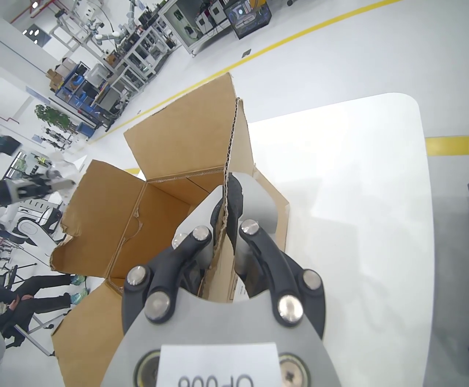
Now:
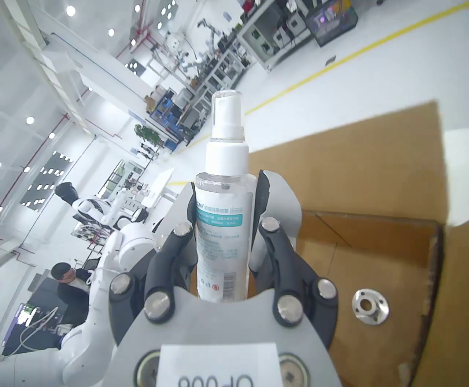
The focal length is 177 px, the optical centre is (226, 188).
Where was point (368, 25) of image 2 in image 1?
[280, 23]
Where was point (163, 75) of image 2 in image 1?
[71, 46]
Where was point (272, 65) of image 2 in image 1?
[196, 50]
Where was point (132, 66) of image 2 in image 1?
[33, 33]
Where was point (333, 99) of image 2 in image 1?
[248, 89]
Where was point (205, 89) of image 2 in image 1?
[124, 67]
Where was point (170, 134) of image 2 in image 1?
[84, 117]
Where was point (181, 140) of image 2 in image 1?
[99, 125]
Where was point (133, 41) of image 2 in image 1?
[35, 4]
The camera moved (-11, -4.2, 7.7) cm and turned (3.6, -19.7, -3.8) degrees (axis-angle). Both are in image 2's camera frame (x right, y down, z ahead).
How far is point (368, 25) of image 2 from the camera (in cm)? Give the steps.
Same point in image 1: (280, 23)
Lens distortion: too large to triangulate
Depth ≈ 161.0 cm
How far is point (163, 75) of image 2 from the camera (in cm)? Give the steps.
Same point in image 1: (71, 46)
Lens distortion: too large to triangulate
Depth ≈ 561.1 cm
